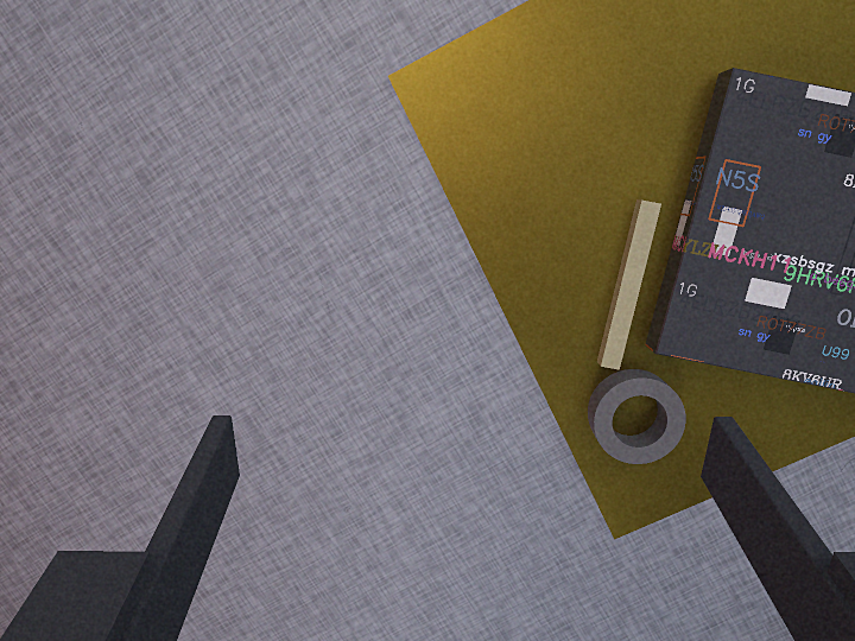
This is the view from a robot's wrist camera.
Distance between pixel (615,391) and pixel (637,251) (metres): 0.081 m
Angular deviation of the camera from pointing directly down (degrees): 12 deg
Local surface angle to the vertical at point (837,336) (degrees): 90 deg
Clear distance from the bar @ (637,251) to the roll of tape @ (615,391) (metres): 0.005 m
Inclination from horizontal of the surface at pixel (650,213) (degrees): 0 deg
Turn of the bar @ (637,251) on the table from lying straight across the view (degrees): 79 deg
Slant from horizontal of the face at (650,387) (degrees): 0 deg
